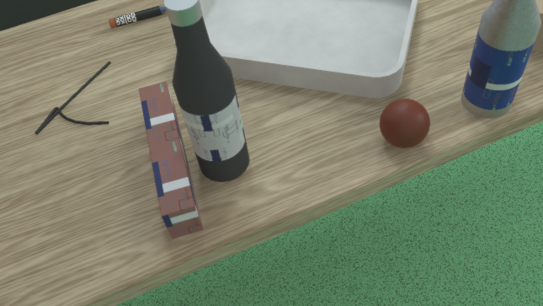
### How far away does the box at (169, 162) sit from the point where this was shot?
approx. 0.592m

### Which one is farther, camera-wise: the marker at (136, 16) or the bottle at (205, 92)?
the marker

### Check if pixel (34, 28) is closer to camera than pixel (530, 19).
no

